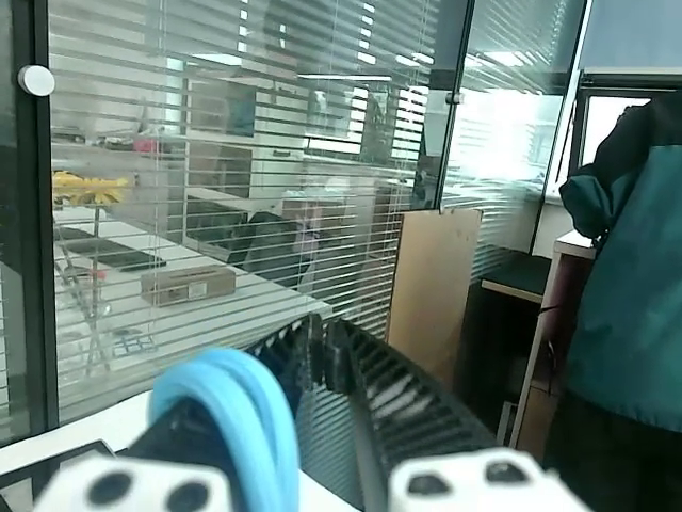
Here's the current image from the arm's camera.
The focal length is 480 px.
The distance from the camera to the surface at <375, 79> is 0.92 m.
The camera sees the surface at <79, 283> at a depth of 0.62 m.
In the real scene, the surface at <544, 115> and the surface at <375, 79> are separated by 0.88 m, point to point.
The surface at <285, 94> has a depth from the camera of 0.78 m.
Between the surface at <544, 115> and the surface at <428, 291>, the one that comes first in depth is the surface at <428, 291>.
Looking at the surface at <280, 66> and the surface at <386, 312>, what sits nearer the lens is the surface at <280, 66>.
